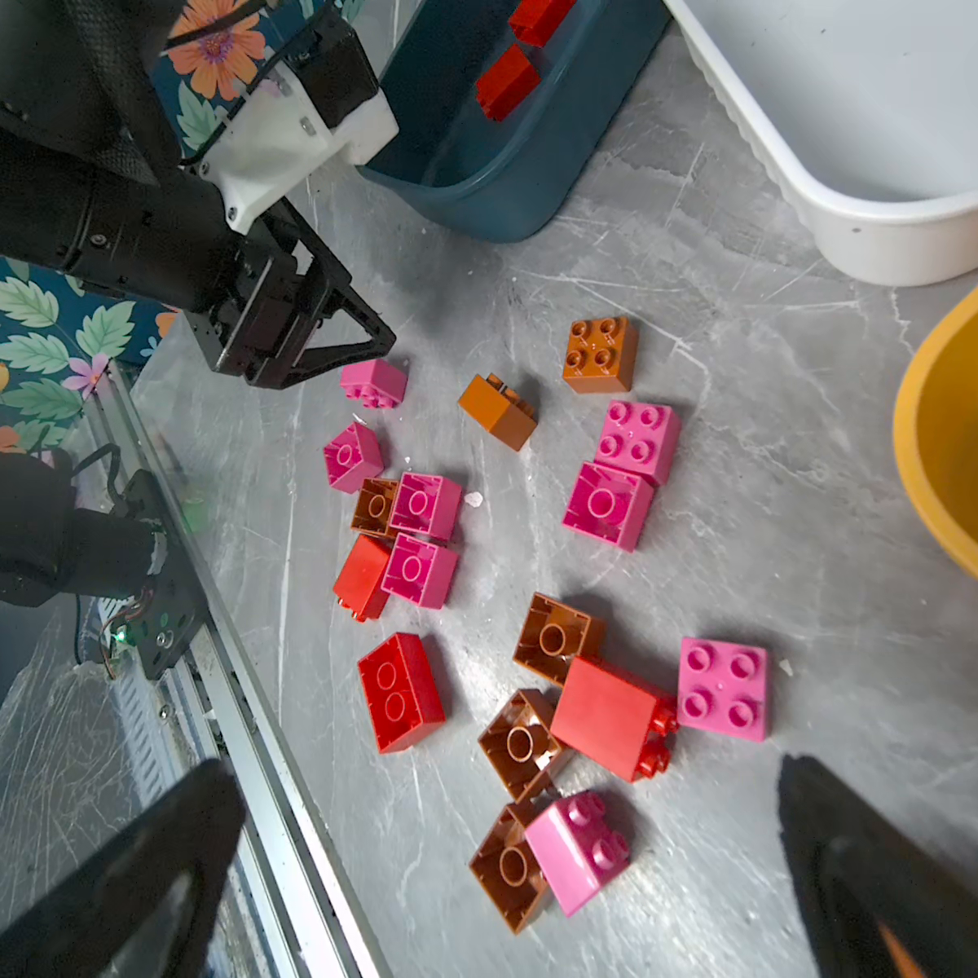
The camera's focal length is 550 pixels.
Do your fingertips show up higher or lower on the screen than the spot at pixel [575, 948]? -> higher
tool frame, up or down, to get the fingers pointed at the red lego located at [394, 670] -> down
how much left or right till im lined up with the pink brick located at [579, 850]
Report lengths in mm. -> 30 millimeters right
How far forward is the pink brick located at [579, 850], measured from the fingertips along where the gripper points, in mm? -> about 69 millimeters
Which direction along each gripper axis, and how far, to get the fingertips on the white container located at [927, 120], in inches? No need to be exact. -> 7 inches right, 4 inches up and 9 inches forward
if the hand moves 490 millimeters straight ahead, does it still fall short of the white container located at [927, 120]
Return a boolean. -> false
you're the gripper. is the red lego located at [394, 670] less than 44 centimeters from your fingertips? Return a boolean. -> true
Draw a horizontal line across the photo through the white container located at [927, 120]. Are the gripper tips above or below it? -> below
